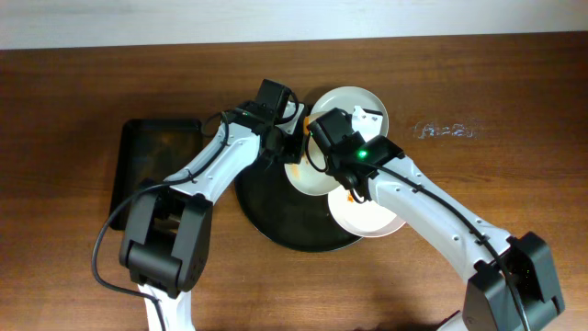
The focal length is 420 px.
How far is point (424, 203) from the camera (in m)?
0.504
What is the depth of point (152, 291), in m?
0.544
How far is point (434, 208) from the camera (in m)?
0.495
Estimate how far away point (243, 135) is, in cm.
62.8
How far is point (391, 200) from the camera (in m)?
0.541
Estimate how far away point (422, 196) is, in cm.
51.0
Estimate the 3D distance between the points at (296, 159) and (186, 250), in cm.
36.8
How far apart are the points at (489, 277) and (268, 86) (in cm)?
45.8
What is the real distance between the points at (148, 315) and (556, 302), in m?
0.517
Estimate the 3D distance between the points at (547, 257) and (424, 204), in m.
0.135
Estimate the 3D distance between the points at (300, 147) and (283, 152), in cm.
3.6
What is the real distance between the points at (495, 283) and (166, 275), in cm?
36.4
